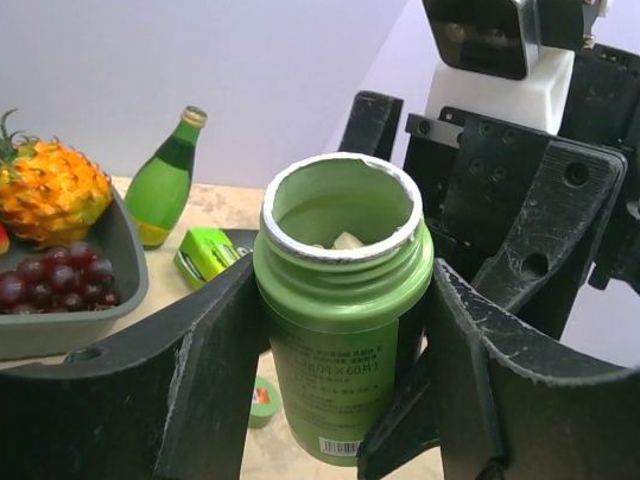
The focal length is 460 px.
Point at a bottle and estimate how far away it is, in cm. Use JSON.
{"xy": [162, 185], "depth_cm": 54.6}
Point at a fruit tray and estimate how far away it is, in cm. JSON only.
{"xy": [13, 336], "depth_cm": 34.3}
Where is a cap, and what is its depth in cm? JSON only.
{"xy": [192, 114], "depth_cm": 53.1}
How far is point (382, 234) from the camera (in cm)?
13.7
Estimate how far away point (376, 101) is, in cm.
19.6
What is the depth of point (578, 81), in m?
0.222
